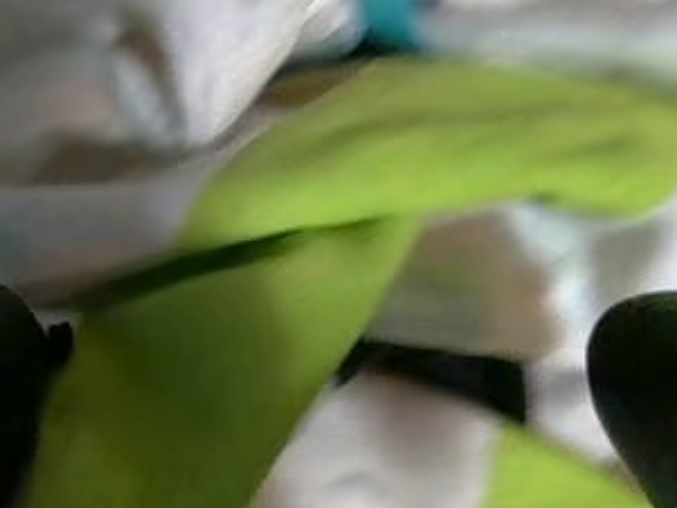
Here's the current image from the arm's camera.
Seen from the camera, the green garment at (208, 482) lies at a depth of 87 mm.
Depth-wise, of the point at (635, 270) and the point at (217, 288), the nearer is the point at (217, 288).
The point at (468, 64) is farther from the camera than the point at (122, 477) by 35 mm.
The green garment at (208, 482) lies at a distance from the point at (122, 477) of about 9 mm.
